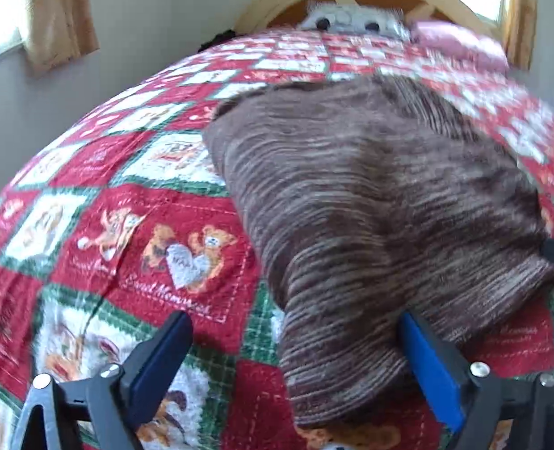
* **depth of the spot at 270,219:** 0.105 meters
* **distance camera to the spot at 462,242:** 0.122 meters
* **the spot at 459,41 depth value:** 0.959 meters
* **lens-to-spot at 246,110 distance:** 0.177 meters
